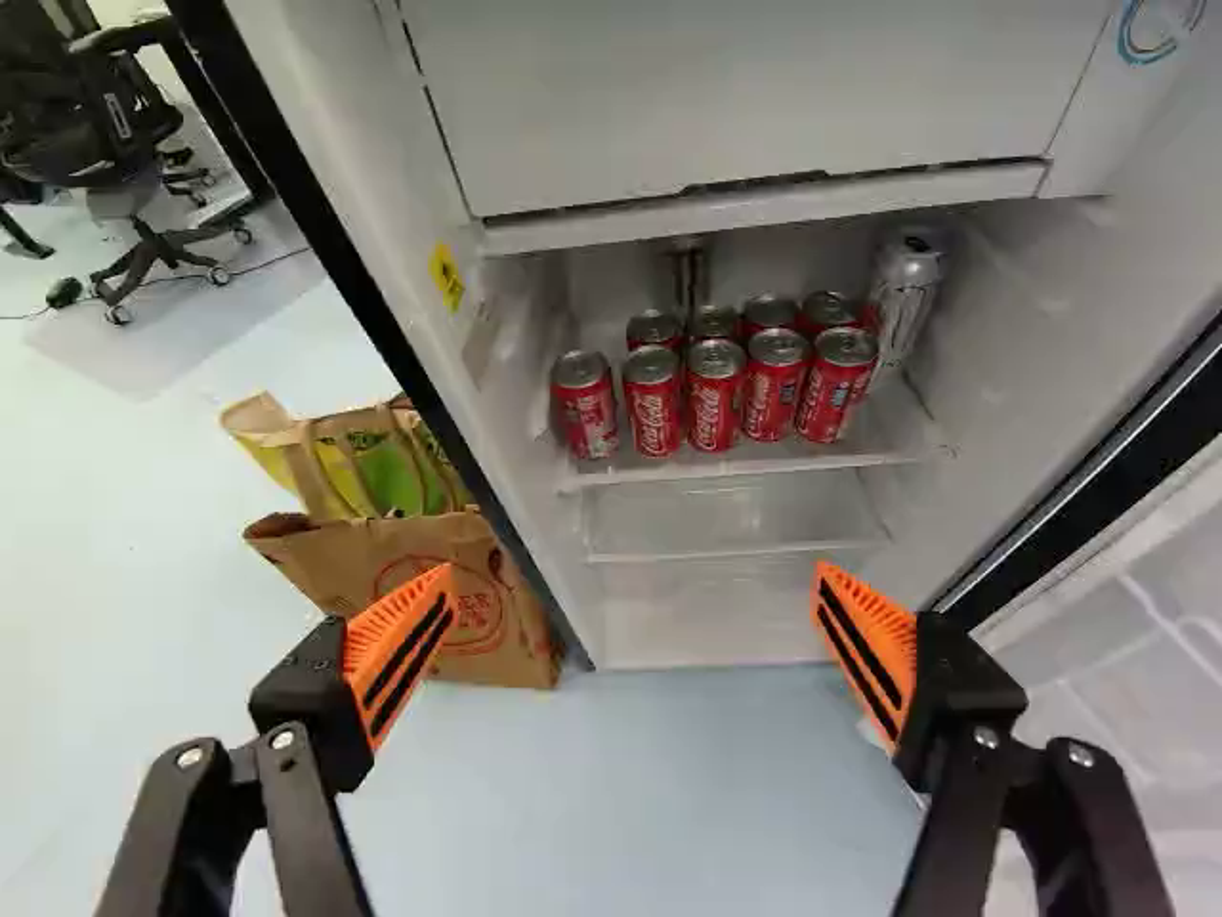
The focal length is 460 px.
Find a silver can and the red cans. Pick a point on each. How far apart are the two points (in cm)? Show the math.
Silver can: pixel (905, 293), depth ≈ 40.9 cm
Red cans: pixel (713, 396), depth ≈ 41.1 cm
Difference across the image ≈ 19.8 cm
Depth difference = 41.1 − 40.9 = 0.2 cm
Straight-line distance = √(difference across the image² + depth difference²) = √(19.8² + 0.2²) = 19.8 cm
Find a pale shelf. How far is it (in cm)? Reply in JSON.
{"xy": [762, 461], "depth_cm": 45.6}
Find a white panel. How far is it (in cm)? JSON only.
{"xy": [745, 98], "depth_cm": 22.6}
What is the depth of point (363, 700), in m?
0.122
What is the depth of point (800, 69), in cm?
21.7
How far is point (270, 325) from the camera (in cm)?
149.8
